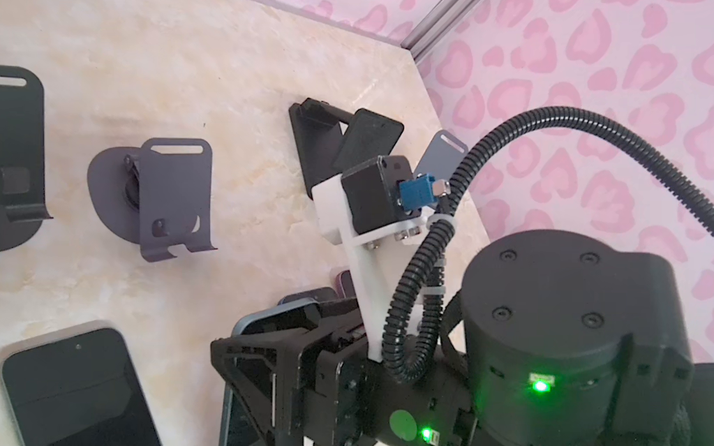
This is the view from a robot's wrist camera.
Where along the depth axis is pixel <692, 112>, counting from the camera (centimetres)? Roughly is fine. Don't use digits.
sixty-two centimetres
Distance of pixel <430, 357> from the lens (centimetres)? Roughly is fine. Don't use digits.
twenty-two centimetres
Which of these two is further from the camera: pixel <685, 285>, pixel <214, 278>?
pixel <685, 285>
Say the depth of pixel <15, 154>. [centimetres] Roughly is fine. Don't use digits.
twenty-seven centimetres
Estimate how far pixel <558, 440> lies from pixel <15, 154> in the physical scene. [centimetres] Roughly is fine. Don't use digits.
thirty-one centimetres
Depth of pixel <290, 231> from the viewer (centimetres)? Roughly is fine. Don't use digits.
forty-eight centimetres
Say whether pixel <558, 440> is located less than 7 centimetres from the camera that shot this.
no
